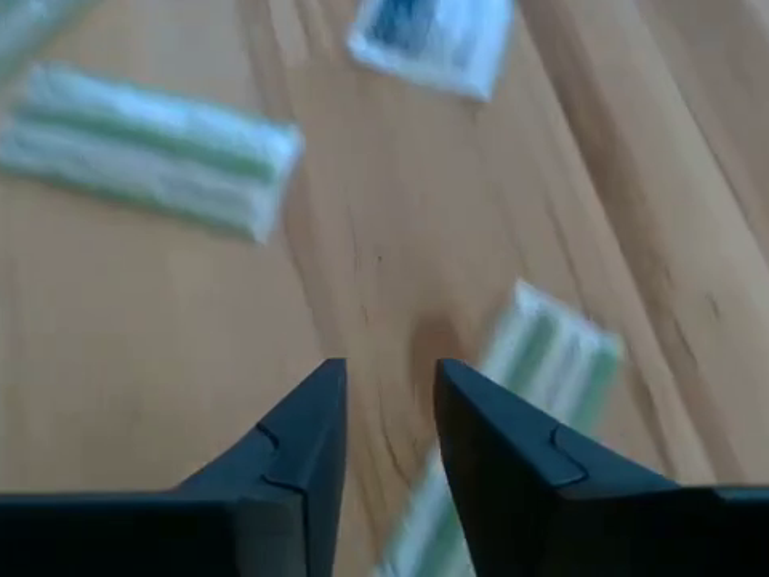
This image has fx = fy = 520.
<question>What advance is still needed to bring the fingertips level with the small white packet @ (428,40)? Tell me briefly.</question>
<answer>Approximately 10.0 cm.</answer>
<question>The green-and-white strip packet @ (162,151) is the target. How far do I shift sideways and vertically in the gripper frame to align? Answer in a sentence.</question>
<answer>Move the gripper 6.8 cm to the left and 4.0 cm up.</answer>
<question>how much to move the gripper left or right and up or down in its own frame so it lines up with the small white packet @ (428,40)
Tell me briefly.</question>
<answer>You'd move 1.7 cm to the right and 7.3 cm up.</answer>
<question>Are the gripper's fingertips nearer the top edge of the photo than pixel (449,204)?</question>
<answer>No.</answer>
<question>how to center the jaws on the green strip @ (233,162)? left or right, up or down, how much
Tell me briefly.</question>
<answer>That's 4.6 cm to the left and 3.6 cm up.</answer>
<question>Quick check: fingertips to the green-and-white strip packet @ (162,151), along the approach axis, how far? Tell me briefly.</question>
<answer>6.7 cm in the pointing direction.</answer>
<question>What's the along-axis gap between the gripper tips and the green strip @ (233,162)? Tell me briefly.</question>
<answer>Around 6.6 cm to go.</answer>
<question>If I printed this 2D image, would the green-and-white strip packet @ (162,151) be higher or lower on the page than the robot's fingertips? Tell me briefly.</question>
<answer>In the 2D image, the green-and-white strip packet @ (162,151) appears higher than the robot's fingertips.</answer>
